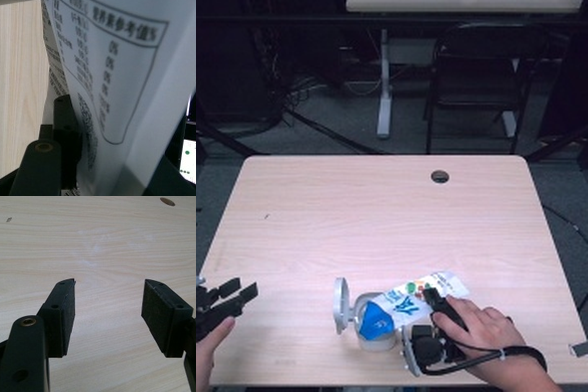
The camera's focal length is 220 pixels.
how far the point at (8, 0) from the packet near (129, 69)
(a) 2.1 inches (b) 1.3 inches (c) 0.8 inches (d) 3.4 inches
d

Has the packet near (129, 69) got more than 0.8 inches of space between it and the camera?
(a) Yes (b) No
a

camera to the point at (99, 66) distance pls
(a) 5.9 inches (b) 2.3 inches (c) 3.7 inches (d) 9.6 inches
b

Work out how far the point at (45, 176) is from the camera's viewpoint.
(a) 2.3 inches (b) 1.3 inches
a

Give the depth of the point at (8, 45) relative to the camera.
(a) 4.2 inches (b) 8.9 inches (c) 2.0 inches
b

